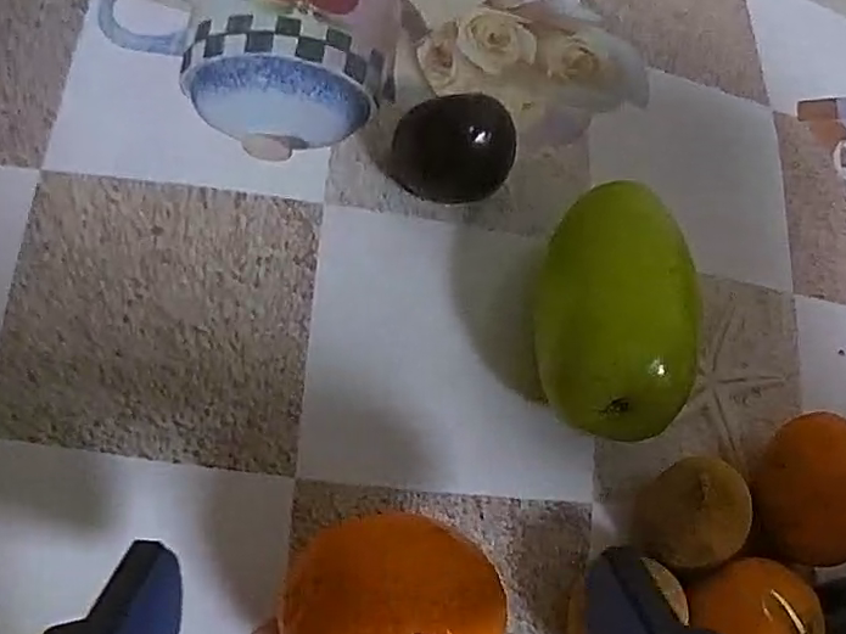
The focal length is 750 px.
<question>Starting at the green mango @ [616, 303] in the picture, which horizontal direction leads toward the orange @ [393, 611], right or left?</question>
<answer>left</answer>
<question>Someone behind the camera is looking at the dark cherry @ [454, 149]. Which way should they turn their head to see the green mango, left or right?</question>
<answer>right</answer>
<question>If you read the image row by row starting at the top edge, which of the orange @ [393, 611] or the green mango comes up first?</question>
<answer>the green mango</answer>
<question>With y measured downward from the top of the image, whose center has the lower y number, the green mango or the dark cherry @ [454, 149]?</question>
<answer>the dark cherry</answer>
